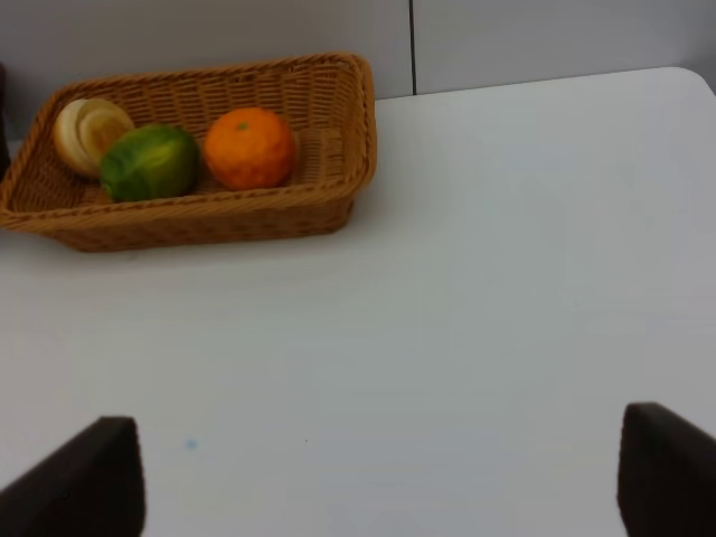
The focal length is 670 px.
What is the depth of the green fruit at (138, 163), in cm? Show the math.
Real size ≈ 7.6 cm
Endpoints: (99, 168), (198, 156)
Size in the image = sqrt((198 - 99)^2 + (168 - 156)^2) = 100 px
Distance from the camera = focal length * real size / size in the image = 670 * 7.6 / 100 = 50.9 cm
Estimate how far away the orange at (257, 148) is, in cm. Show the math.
Real size ≈ 7.5 cm
Endpoints: (204, 148), (297, 148)
Size in the image = 297 - 204 = 93 px
Distance from the camera = focal length * real size / size in the image = 670 * 7.5 / 93 = 54.0 cm
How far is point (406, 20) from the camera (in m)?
0.60
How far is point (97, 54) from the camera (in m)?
0.61
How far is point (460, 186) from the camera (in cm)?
56.3
